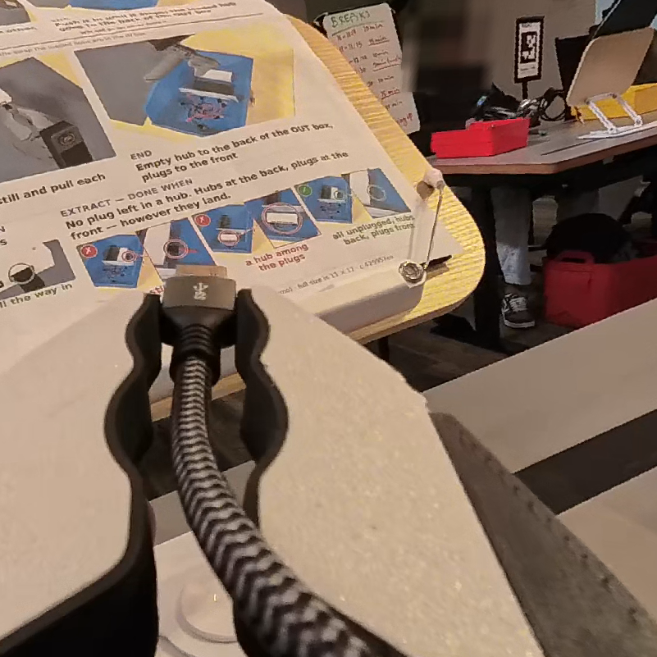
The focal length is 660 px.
Estimate how far from the lens the dark plug at (x=199, y=292) is. (in inches) Reply in plain English.
It's about 5.3 inches away.

How far away from the viewer does pixel (x=444, y=595) sit, in inches? Reply in plain English.
About 2.8 inches from the camera.

The instruction sheet at (x=90, y=184) — depth, in inches? Reply in plain English.
It's 11.8 inches away.

delta depth pixel (x=440, y=364) vs pixel (x=27, y=383), in inches? Reply in plain English.
Approximately 102.1 inches.

How far is pixel (x=252, y=614) from where the picture was taken, in inches? Reply in plain English.
I'd say 2.7 inches.

Find the distance between pixel (x=63, y=555) and the camera. (in inches) Reply in plain English.
The depth is 2.6 inches.

Can you tell me whether pixel (x=17, y=570) or pixel (x=618, y=560) is closer to the camera? Reply in plain English.
The closer one is pixel (x=17, y=570).

How distant is the dark plug at (x=199, y=292) from the instruction sheet at (x=90, y=184), in inches? Reply in plain English.
Best guess: 7.7 inches.

